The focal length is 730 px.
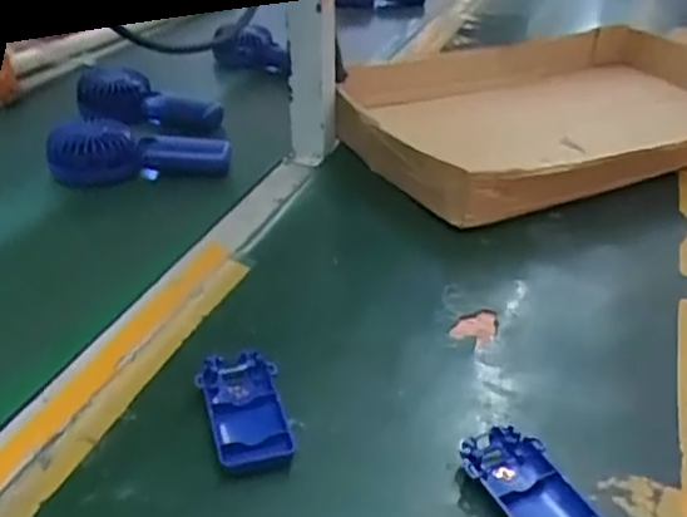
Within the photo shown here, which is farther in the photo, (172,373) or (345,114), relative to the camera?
(345,114)

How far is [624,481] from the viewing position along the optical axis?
1.428ft

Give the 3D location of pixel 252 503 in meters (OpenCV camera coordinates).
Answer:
(-0.051, 0.137, 0.410)

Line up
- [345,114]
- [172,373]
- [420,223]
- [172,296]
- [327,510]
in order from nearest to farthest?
1. [327,510]
2. [172,373]
3. [172,296]
4. [420,223]
5. [345,114]

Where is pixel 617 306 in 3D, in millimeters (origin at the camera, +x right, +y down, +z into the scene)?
(220, 39, 588)

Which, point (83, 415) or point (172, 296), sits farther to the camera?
point (172, 296)

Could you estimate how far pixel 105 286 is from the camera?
85.5 cm

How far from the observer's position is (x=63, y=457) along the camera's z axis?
0.43 meters

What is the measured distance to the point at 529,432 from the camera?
0.47 meters

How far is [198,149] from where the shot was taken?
0.79 m

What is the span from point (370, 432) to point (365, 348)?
8.4cm

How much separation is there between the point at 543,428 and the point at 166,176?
0.52m

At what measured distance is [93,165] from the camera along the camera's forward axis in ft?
2.53

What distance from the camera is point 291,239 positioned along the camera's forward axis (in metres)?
0.66

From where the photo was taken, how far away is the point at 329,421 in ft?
1.57

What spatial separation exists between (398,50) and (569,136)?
770mm

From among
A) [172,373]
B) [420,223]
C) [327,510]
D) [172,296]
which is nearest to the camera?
[327,510]

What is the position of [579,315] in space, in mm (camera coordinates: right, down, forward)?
(187, 45, 579)

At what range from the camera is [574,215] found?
31.48 inches

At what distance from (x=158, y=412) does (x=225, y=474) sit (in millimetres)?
74

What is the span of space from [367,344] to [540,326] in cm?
13.2

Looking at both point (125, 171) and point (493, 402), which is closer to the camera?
point (493, 402)

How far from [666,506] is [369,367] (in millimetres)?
205
